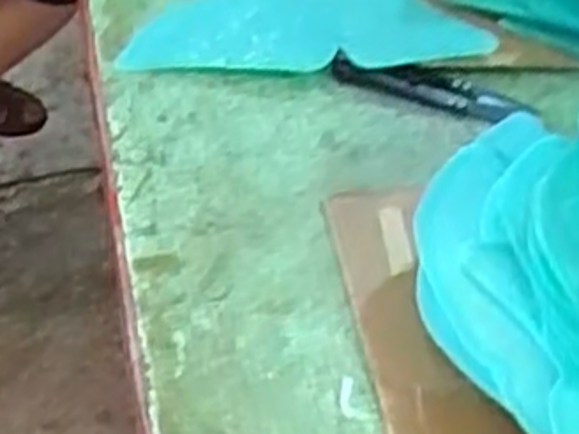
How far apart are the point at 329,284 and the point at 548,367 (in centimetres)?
10.2

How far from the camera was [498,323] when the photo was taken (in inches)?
15.45

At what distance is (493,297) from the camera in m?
0.40

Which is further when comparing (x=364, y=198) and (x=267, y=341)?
(x=364, y=198)

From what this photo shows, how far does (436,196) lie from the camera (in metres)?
0.44

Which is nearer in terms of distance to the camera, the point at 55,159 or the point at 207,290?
the point at 207,290

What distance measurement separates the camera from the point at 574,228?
1.250 feet

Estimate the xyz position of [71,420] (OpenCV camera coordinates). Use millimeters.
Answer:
(-249, 233, 1275)

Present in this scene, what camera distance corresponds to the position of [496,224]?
16.51 inches

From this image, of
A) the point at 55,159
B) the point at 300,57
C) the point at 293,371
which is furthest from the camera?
the point at 55,159

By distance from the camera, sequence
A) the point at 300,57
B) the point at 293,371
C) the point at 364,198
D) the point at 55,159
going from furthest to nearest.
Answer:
the point at 55,159
the point at 300,57
the point at 364,198
the point at 293,371

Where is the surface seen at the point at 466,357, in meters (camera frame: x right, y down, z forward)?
(0.062, 0.049, 0.393)

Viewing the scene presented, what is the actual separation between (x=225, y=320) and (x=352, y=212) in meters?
0.08

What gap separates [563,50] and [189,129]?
7.42 inches

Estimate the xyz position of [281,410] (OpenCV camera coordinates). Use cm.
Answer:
(-0.3, 6.9, 40.4)

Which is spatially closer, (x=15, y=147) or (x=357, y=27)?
(x=357, y=27)

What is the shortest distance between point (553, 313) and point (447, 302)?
0.144ft

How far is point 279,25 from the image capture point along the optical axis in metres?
0.55

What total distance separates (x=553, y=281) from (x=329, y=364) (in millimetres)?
90

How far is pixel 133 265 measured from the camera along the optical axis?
0.45 m

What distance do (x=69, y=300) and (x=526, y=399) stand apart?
108.2 centimetres

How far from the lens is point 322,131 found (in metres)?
0.51

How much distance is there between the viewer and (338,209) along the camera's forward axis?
1.568 feet
